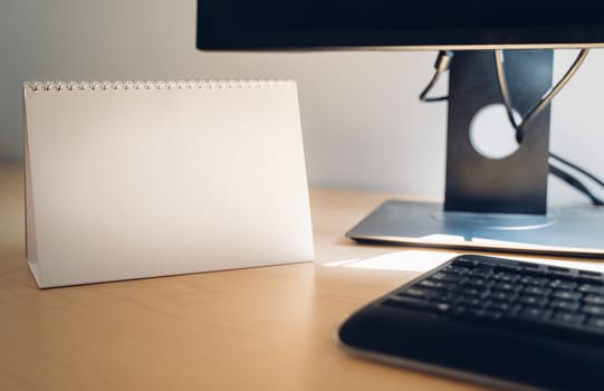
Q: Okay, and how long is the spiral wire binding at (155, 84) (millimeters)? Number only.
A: 200
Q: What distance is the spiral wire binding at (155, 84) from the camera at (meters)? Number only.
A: 0.80
